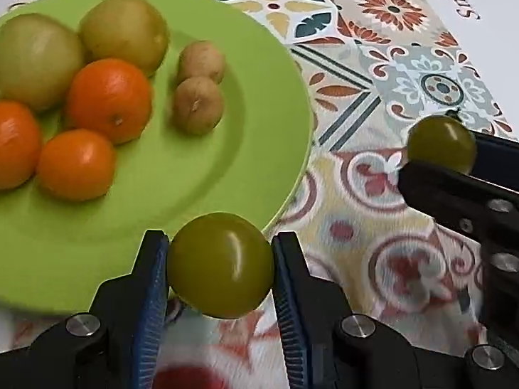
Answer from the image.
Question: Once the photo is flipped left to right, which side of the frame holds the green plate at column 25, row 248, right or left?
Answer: right

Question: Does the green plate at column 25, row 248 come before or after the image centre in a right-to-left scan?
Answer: after

